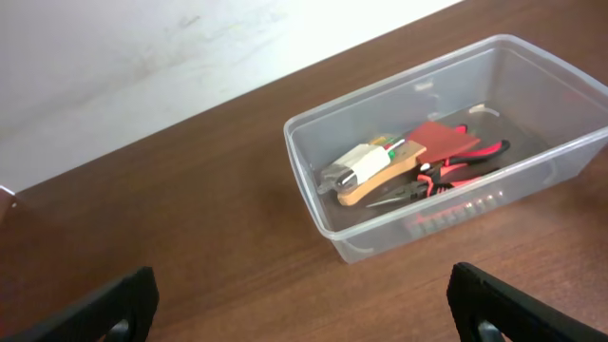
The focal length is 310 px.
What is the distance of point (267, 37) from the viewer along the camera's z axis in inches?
23.19

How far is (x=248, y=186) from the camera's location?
19.22 inches

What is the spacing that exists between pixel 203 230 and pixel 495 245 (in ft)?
1.245

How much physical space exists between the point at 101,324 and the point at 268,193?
39.7 cm

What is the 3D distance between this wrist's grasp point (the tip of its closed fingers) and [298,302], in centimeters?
28.5

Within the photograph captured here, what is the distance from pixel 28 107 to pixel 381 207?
0.647 metres

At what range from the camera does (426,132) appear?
433 mm

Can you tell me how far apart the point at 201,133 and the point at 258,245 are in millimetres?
297

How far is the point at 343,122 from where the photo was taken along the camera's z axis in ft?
1.386

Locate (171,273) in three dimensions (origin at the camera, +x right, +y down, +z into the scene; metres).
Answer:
(-0.186, 0.142, 0.428)

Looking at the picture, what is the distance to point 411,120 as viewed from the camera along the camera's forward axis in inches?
17.75

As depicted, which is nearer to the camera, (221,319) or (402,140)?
(221,319)

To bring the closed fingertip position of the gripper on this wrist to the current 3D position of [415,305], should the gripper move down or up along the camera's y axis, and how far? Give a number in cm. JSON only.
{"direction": "down", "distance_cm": 10.6}

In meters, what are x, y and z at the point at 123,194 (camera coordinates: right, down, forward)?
(-0.334, 0.042, 0.564)

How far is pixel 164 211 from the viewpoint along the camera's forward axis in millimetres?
505

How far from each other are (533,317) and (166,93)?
0.661m

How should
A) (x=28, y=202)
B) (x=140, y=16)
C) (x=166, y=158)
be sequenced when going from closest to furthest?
1. (x=140, y=16)
2. (x=166, y=158)
3. (x=28, y=202)

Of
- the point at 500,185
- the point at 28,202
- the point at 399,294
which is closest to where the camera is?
the point at 500,185

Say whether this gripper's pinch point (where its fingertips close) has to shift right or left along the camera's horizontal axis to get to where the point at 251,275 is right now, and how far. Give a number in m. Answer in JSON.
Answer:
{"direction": "left", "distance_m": 0.067}

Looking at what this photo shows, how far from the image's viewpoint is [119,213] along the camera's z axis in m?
0.533

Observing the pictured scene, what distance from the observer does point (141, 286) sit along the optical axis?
8.7cm

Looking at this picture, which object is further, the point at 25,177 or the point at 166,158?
the point at 25,177

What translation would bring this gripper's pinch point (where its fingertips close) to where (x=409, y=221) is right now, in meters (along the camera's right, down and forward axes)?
(0.104, 0.016, 0.208)

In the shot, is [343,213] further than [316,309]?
Yes

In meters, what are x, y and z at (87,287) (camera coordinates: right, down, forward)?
(-0.322, 0.172, 0.453)

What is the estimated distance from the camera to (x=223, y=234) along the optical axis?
1.458ft

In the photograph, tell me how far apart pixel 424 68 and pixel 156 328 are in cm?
47.3
